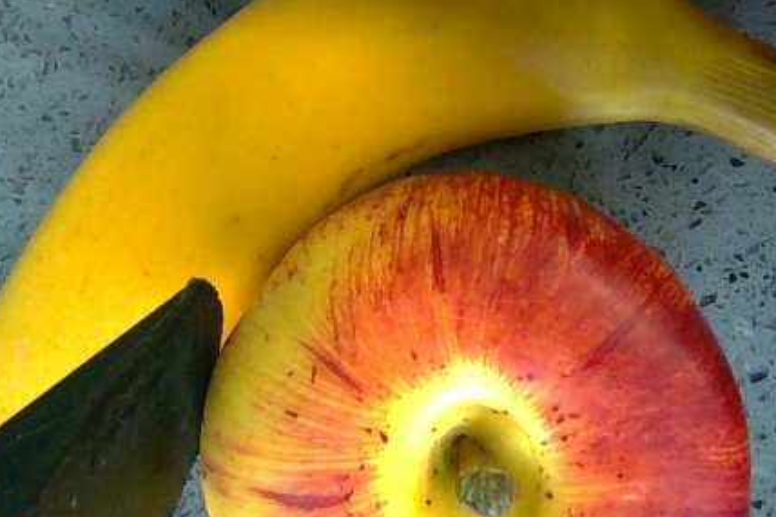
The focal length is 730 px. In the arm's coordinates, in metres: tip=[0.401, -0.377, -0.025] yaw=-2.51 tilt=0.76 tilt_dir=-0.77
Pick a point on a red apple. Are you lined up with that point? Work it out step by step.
Red apple: pixel (472, 381)
Spot straight below the gripper: (504, 308)
Error right in the image ≈ -0.002 m
Error up in the image ≈ -0.008 m
Image right, in the arm's axes = (cos(yaw), sin(yaw)) = (cos(-2.51), sin(-2.51)) = (-0.807, -0.590)
Image up, in the arm's axes = (-sin(yaw), cos(yaw)) = (0.590, -0.807)
Move = error right × image right + error up × image up = -0.002 × (-0.807, -0.590) + (-0.008) × (0.590, -0.807) = (-0.003, 0.008) m
New position = tip + move = (0.401, -0.377) + (-0.003, 0.008) = (0.398, -0.369) m
Distance to move = √((-0.003)² + 0.008²) = 0.009 m
Lined up (within 0.02 m)? 0.009 < 0.02, so yes
